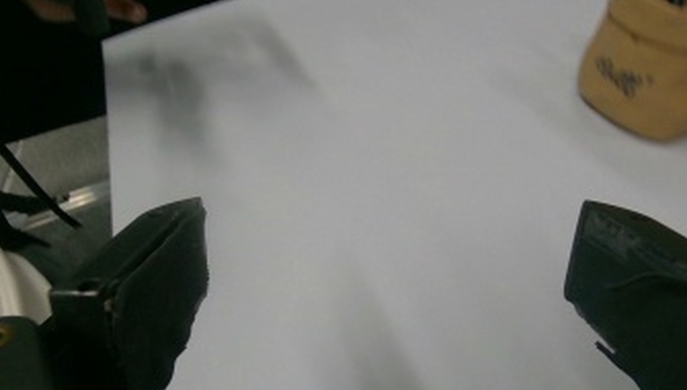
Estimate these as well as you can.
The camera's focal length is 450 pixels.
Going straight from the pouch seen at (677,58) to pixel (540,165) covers 82 millimetres.
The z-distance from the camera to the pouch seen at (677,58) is 223 millimetres.
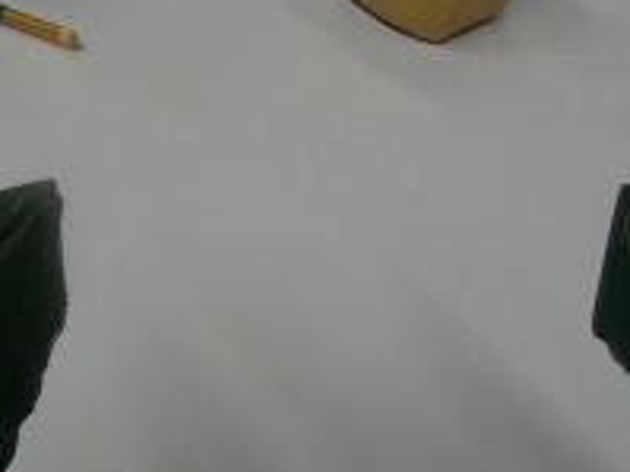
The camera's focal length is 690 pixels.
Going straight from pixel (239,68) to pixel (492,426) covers 182 millimetres.
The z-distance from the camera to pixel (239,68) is 299 millimetres.
